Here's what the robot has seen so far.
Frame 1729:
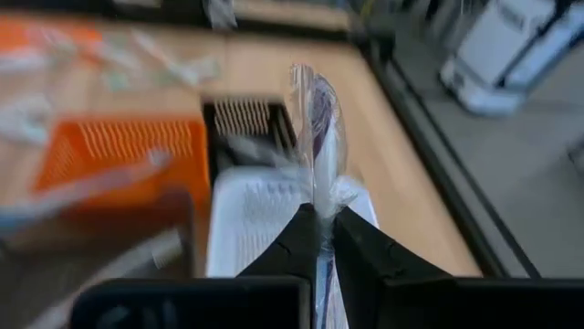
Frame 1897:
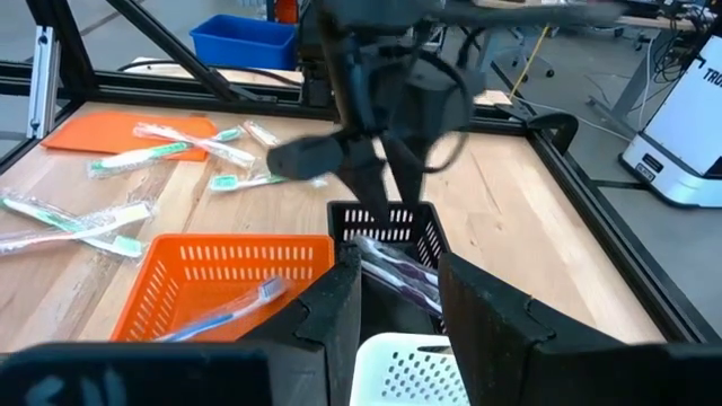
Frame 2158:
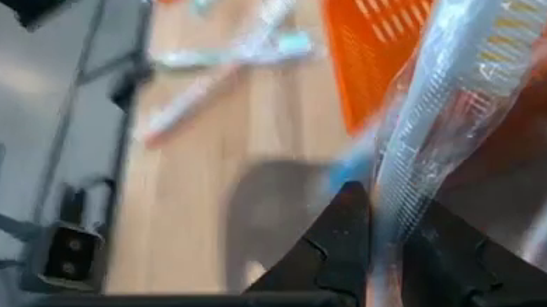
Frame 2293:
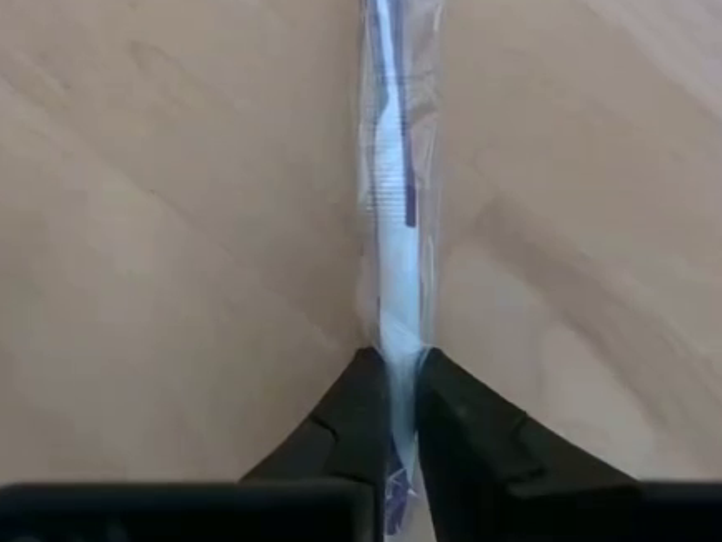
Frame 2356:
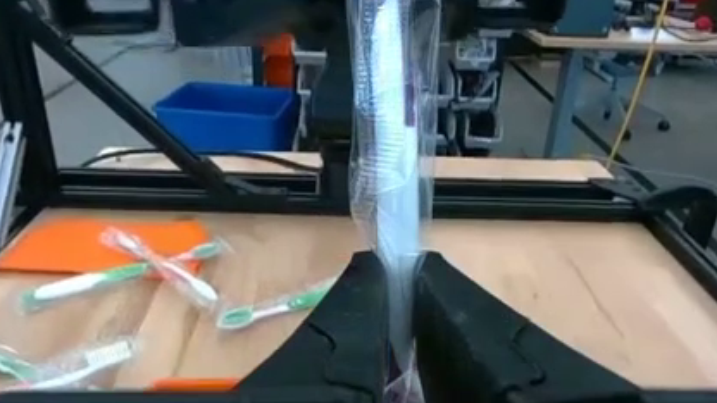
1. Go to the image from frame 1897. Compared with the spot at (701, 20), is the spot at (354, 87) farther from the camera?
no
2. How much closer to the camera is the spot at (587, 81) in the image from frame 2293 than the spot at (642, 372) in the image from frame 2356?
0.3 meters
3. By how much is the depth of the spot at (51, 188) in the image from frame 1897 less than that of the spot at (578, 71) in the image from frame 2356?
2.1 meters
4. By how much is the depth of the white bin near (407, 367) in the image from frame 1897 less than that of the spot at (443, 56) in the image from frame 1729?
2.5 meters
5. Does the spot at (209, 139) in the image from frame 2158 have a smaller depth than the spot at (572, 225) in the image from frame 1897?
yes
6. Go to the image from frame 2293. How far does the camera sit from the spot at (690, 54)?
0.1 meters
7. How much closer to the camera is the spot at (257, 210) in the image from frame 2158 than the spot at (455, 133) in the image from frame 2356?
2.0 meters
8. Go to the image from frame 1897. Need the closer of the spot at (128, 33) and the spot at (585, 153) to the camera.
the spot at (585, 153)
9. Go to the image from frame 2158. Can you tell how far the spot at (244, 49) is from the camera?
0.4 meters
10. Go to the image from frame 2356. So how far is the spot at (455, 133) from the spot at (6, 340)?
2.0 meters
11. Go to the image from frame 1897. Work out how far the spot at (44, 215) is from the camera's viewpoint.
0.4 meters
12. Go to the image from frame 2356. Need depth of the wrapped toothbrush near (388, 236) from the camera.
0.1 meters
